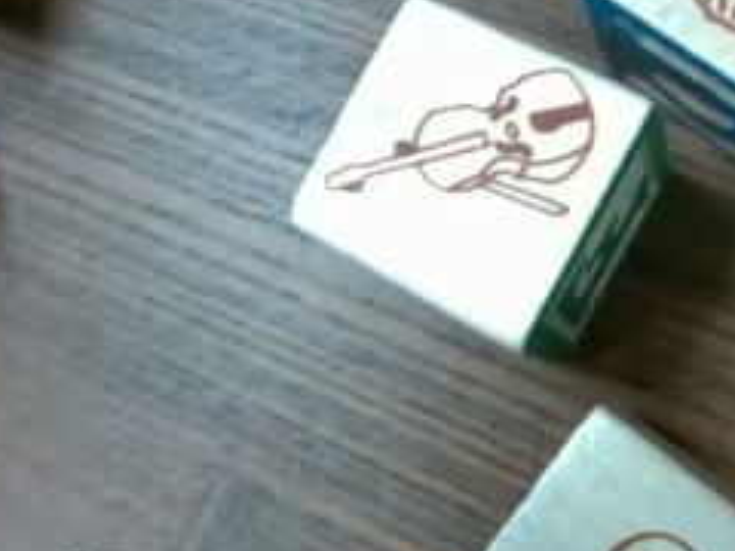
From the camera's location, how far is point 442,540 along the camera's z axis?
130 millimetres

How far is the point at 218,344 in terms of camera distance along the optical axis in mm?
145

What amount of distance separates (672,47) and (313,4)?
2.51 inches

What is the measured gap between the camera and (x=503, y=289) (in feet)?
0.34

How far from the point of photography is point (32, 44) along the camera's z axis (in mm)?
164

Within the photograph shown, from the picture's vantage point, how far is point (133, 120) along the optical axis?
155mm

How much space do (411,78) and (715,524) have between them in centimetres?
5.6

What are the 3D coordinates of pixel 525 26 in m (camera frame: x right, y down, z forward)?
(0.022, -0.035, 0.137)

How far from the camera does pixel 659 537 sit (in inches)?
3.64

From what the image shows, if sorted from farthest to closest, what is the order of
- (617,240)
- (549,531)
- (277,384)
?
1. (277,384)
2. (617,240)
3. (549,531)

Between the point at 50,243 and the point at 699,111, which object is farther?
the point at 50,243

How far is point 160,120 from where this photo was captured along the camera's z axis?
0.504 ft

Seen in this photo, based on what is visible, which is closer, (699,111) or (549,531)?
(549,531)

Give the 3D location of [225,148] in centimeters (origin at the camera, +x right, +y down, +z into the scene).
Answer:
(-2.0, -1.9, 14.9)

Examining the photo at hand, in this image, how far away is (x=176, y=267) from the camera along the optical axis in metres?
0.15

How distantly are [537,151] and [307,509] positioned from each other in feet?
0.20

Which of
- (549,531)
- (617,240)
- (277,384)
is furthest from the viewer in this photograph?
(277,384)

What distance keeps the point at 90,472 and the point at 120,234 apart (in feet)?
0.12

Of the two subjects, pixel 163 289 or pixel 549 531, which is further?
pixel 163 289

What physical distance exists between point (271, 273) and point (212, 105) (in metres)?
0.03

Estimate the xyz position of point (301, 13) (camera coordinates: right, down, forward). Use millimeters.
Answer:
(-9, -39, 149)

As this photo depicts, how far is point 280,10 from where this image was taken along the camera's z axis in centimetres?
15.0
